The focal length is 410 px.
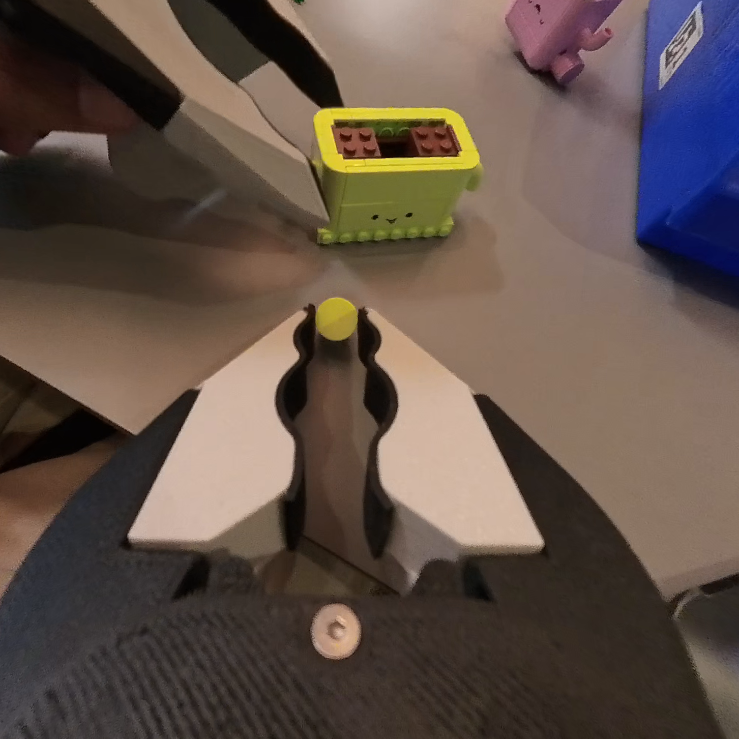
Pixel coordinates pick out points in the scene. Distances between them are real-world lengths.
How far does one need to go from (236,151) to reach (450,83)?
191 mm

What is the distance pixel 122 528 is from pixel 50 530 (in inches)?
0.44

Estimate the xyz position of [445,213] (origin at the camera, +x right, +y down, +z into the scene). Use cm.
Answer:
(3.3, -7.0, 18.2)

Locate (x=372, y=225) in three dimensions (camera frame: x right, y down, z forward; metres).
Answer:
(0.001, -0.063, 0.176)

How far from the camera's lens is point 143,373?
14.4 centimetres

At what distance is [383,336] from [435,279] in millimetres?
83

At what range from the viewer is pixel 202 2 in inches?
5.33

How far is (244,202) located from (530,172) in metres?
0.156

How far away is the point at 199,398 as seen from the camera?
0.293 feet

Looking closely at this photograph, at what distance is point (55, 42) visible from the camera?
0.274ft

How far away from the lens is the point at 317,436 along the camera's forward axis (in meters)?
0.149

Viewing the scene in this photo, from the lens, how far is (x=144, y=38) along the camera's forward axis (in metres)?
0.094

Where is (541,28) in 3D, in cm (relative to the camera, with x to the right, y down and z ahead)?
(10.2, -20.6, 24.4)

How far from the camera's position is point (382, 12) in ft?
0.861

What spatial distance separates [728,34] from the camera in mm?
195

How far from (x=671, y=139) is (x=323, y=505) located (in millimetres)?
248

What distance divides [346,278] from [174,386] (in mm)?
83

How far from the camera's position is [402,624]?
0.173 feet
